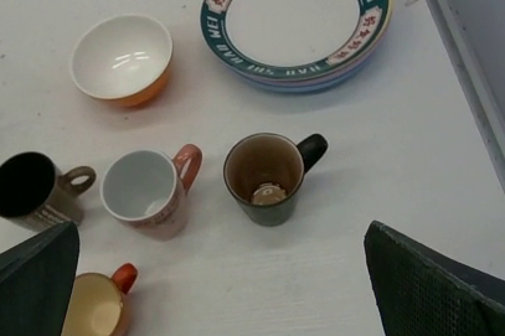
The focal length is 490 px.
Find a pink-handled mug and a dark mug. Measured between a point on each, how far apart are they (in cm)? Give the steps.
Pink-handled mug: at (147, 184), depth ≈ 46.0 cm
Dark mug: at (266, 166), depth ≈ 45.4 cm
Difference in the image plane ≈ 11.3 cm
Depth difference = 46.0 - 45.4 = 0.6 cm
Distance = √(difference in the image plane² + depth difference²) = √(11.3² + 0.6²) = 11.3 cm
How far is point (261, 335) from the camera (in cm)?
42.7
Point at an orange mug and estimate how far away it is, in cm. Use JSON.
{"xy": [97, 314], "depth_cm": 43.7}
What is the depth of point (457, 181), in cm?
45.9
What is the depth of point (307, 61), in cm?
50.8
